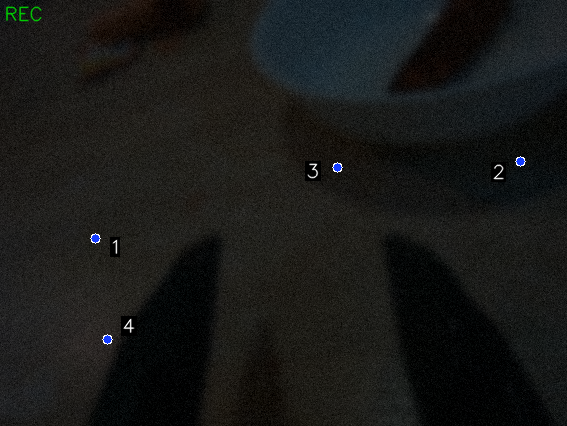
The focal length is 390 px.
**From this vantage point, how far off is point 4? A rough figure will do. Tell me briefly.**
I'd say 159 mm.

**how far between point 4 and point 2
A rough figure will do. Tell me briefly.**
About 176 mm, straight-line.

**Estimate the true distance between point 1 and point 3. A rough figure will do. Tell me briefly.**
I'd say 128 mm.

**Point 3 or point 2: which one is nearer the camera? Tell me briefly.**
Point 2 is the nearer one.

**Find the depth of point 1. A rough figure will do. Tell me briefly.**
It's 200 mm away.

